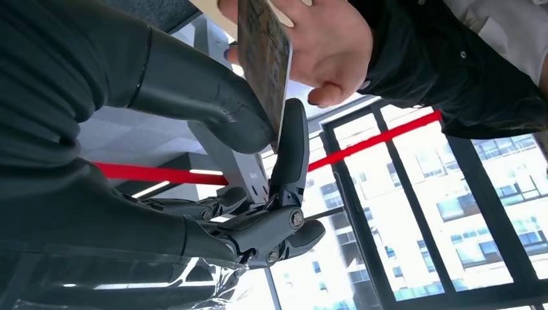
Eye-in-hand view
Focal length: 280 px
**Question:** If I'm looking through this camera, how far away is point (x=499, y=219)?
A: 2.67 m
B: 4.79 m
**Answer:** A: 2.67 m

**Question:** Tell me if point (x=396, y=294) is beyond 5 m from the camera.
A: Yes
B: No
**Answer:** B: No

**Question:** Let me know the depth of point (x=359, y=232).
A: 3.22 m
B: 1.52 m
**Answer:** A: 3.22 m

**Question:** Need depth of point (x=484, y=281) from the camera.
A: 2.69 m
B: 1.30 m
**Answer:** A: 2.69 m

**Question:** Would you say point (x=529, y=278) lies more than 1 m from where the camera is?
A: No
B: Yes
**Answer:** B: Yes

